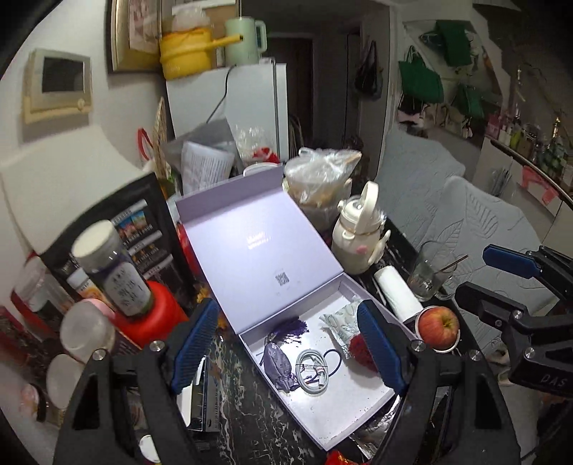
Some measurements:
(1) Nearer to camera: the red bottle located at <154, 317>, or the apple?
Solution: red bottle
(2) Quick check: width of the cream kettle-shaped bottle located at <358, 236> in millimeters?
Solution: 108
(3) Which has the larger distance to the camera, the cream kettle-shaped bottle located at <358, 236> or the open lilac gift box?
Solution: cream kettle-shaped bottle
